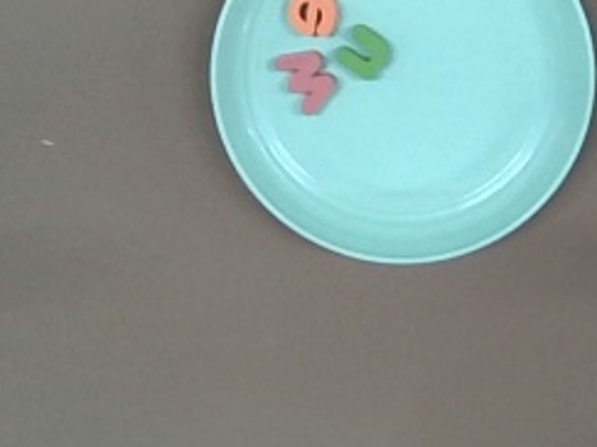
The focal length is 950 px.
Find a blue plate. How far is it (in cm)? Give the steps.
Pixel: (436, 155)
Endpoints: (212, 74), (593, 74)
Size in the image = 593 − 212 = 381 px
Real size ≈ 19.8 cm
Depth = focal length × real size / size in the image = 950 × 19.8 / 381 = 49.4 cm
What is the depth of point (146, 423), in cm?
58.4
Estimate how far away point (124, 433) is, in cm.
58.7
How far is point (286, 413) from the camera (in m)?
0.578
